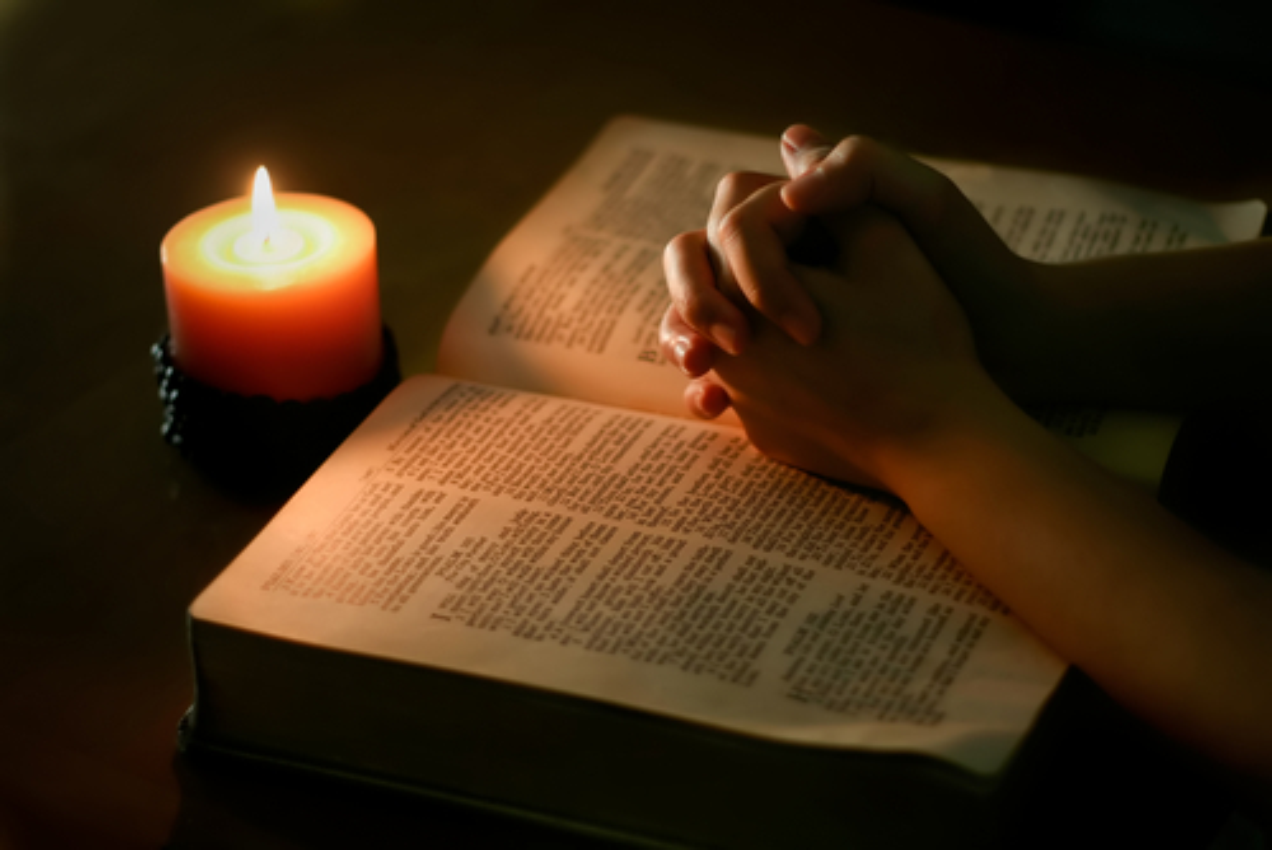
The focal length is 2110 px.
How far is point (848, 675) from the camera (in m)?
0.60
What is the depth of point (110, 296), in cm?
81.5
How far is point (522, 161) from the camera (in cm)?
93.3
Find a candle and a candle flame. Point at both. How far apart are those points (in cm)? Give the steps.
Candle: at (276, 296), depth ~ 70.8 cm
Candle flame: at (263, 207), depth ~ 72.9 cm
Difference across the image ~ 3.3 cm
Depth difference = 72.9 - 70.8 = 2.1 cm
Total distance = sqrt(difference across the image**2 + depth difference**2) = sqrt(3.3**2 + 2.1**2) = 3.9 cm
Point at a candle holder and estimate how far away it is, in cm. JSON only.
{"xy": [260, 426], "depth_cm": 71.7}
